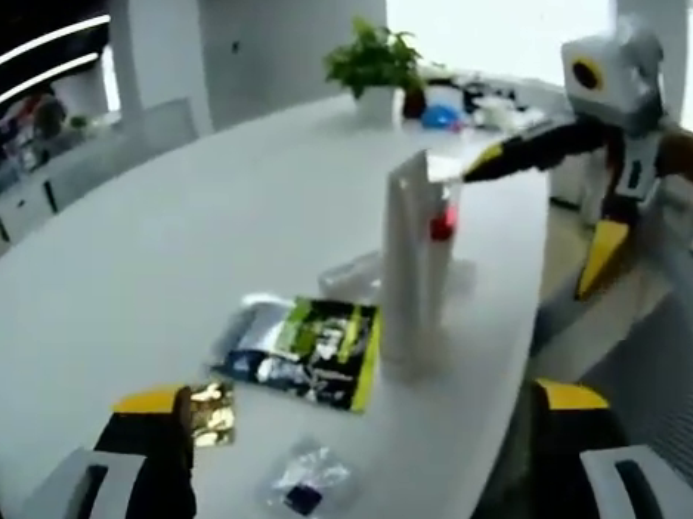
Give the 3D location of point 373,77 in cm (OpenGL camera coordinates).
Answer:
(8.4, 58.4, -88.9)

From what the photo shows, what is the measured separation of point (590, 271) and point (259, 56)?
10.526 ft

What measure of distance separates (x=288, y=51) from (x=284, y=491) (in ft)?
9.911

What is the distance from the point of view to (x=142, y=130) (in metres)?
1.394

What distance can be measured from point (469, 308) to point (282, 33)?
9.638ft

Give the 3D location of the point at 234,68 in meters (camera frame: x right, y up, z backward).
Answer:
(-1.166, 1.959, -2.661)

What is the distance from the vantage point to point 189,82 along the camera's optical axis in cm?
217.1

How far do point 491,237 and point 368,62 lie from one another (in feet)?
2.606

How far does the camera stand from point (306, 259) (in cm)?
39.8

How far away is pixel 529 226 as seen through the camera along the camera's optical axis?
43.1cm

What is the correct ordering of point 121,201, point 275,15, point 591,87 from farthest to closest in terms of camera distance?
point 275,15 → point 121,201 → point 591,87

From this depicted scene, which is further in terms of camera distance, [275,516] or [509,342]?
[509,342]

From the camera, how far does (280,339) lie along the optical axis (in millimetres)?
293

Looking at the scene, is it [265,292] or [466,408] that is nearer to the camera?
[466,408]

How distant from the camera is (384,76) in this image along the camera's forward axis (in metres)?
0.871

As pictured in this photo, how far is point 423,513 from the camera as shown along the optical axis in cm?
15.9

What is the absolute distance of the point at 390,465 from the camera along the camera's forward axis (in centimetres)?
19.4

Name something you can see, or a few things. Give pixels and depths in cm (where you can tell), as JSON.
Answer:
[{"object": "gold sachet", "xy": [210, 413], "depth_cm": 23.1}, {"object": "white oval table", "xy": [173, 260], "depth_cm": 41.6}, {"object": "dark green packet", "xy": [306, 349], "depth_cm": 28.2}, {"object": "small clear sachet", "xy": [309, 485]}, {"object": "red-collared bottle", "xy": [444, 225], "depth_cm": 20.8}, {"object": "potted plant", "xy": [373, 61], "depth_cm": 89.0}]
